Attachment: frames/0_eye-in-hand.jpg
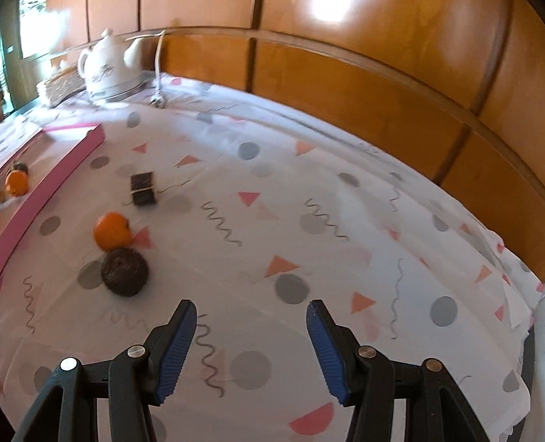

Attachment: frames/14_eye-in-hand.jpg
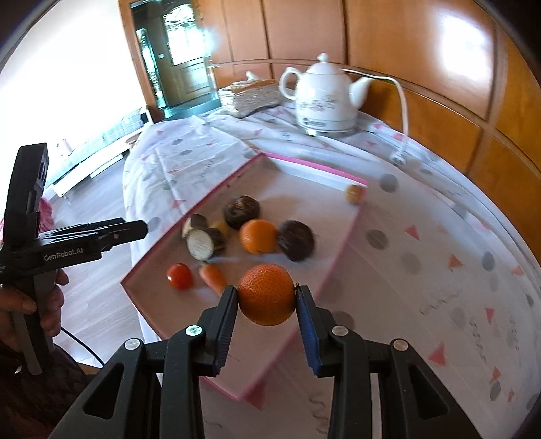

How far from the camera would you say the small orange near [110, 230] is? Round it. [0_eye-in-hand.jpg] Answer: The z-distance from the camera to the small orange near [110, 230] is 0.18 m.
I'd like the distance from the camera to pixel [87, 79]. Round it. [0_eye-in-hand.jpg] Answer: Pixel [87, 79] is at a depth of 0.37 m.
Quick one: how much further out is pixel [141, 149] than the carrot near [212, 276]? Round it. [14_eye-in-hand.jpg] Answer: Relative to the camera, pixel [141, 149] is deeper than the carrot near [212, 276] by 0.31 m.
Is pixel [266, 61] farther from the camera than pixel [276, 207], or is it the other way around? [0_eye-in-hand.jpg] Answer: Of the two, pixel [266, 61] and pixel [276, 207], the farther is pixel [266, 61].
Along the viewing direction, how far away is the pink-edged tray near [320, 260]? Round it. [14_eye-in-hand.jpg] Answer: The distance from the camera to the pink-edged tray near [320, 260] is 0.22 m.
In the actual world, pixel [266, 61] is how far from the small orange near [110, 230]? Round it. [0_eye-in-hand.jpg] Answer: From pixel [266, 61] to the small orange near [110, 230] it is 0.38 m.
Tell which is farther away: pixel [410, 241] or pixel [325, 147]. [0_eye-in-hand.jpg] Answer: Between pixel [410, 241] and pixel [325, 147], the one lying at greater depth is pixel [325, 147].
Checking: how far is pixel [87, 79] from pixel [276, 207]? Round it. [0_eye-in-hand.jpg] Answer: A straight line from pixel [87, 79] to pixel [276, 207] would be 0.56 m long.
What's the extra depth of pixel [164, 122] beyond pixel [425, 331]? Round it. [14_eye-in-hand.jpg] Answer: The difference in camera distance, pixel [164, 122] minus pixel [425, 331], is 0.45 m.
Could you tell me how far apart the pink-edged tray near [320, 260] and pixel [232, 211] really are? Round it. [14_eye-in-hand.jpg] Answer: The actual distance between the pink-edged tray near [320, 260] and pixel [232, 211] is close to 0.12 m.
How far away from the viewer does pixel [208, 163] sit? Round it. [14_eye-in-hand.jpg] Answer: From where the picture was taken, pixel [208, 163] is about 0.39 m away.
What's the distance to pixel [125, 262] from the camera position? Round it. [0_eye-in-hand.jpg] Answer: The camera is separated from pixel [125, 262] by 0.17 m.
